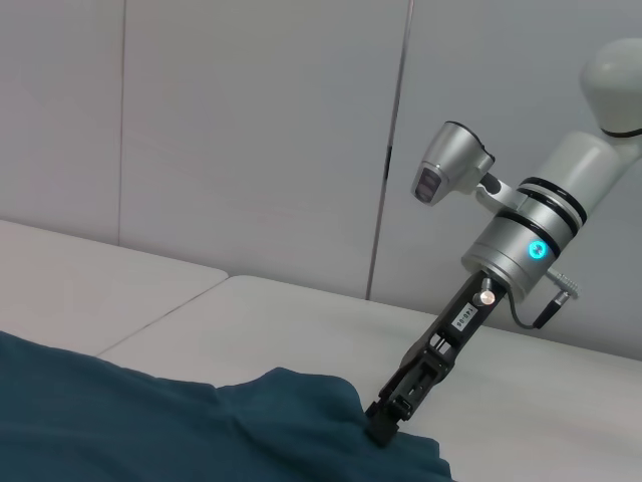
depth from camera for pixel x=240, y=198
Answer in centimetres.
83.3 cm
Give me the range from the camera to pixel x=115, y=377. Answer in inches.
20.5 in
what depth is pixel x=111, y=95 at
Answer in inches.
33.7 in
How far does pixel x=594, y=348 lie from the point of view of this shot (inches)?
28.9 in
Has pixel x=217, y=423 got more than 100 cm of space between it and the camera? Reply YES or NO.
NO
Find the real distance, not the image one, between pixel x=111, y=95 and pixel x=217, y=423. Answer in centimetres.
55.6 cm
